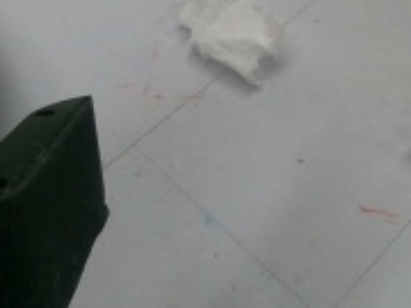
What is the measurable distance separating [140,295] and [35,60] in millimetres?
115

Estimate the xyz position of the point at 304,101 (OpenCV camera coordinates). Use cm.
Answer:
(3.9, -2.0, 19.2)

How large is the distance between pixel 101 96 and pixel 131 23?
0.04 meters

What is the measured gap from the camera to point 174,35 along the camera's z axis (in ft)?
0.71

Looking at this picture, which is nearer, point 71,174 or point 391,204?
point 71,174

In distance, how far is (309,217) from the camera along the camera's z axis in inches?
6.55

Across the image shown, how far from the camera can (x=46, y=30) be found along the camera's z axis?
22.7cm

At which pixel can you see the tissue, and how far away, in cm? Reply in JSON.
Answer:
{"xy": [227, 14], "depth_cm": 21.5}

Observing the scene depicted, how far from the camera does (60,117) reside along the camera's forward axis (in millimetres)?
99

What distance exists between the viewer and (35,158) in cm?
8.5

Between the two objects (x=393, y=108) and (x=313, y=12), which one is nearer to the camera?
(x=393, y=108)

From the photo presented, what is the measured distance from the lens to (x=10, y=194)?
0.247ft

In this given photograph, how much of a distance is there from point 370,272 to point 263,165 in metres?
0.05

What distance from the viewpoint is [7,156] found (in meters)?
0.09

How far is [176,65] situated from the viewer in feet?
0.68

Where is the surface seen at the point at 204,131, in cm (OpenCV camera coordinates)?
(0.0, -0.8, 19.0)

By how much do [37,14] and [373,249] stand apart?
17.7 centimetres

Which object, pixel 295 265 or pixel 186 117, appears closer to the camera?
pixel 295 265
